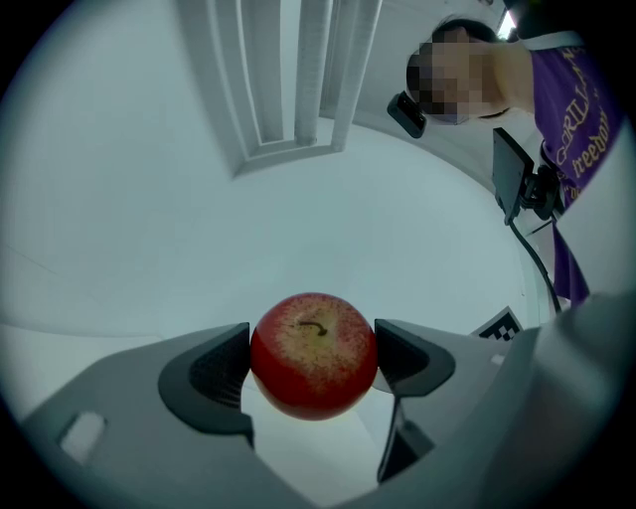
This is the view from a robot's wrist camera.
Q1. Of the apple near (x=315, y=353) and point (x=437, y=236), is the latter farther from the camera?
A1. yes

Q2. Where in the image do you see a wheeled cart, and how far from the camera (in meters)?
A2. I can't answer that: there isn't a wheeled cart in the photo.

